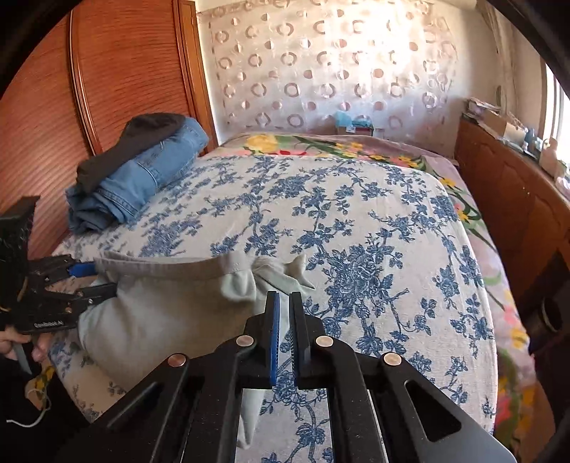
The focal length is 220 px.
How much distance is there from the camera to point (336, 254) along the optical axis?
0.216m

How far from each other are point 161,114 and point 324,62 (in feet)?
5.784

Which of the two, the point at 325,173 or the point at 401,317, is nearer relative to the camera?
the point at 401,317

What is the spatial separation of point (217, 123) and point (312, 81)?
1.092m

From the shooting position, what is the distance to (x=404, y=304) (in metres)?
0.167

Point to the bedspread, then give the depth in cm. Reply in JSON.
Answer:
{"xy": [356, 220], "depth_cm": 24.9}

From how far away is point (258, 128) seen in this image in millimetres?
2012

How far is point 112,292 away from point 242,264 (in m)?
0.147

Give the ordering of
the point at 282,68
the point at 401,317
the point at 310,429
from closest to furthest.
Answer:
the point at 310,429, the point at 401,317, the point at 282,68

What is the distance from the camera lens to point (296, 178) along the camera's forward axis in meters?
0.336

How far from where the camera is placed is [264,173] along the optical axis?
35.8 cm

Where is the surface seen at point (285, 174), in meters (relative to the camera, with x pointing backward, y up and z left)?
(-0.349, 0.117, -0.008)

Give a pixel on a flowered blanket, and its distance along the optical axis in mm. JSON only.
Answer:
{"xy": [338, 146], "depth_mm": 1125}

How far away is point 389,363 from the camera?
0.062 metres

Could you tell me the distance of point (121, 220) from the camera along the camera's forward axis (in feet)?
0.959

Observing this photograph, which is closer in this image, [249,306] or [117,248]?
[249,306]

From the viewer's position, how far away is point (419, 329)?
0.491 ft

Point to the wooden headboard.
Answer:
(118, 71)

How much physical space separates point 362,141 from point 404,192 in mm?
1069

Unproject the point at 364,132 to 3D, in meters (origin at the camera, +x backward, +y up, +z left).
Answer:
(-1.571, 0.941, -0.693)
